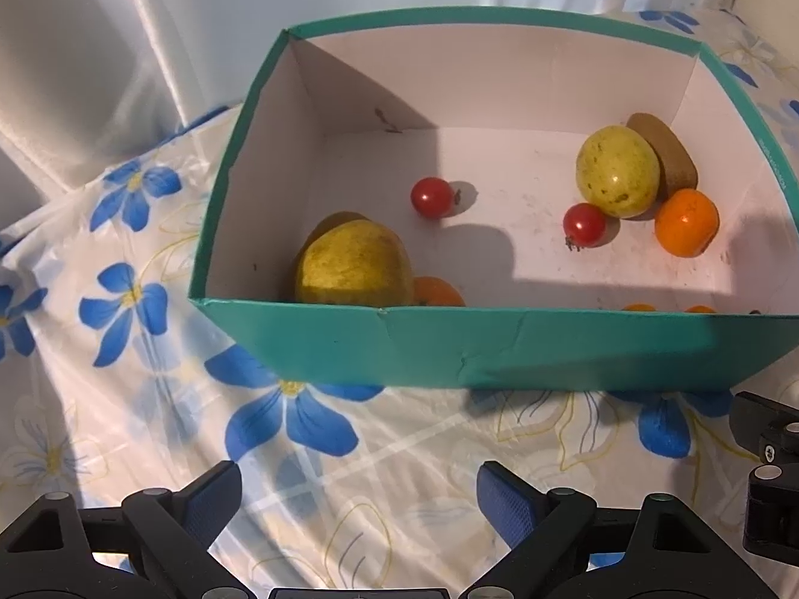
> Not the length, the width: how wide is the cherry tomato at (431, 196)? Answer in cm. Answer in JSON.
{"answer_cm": 2.7}
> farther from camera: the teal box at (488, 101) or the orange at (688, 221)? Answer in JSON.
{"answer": "teal box"}
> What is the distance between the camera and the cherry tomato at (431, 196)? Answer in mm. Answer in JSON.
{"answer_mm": 264}
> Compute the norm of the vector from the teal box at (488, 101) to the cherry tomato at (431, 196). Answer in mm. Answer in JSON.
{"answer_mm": 97}
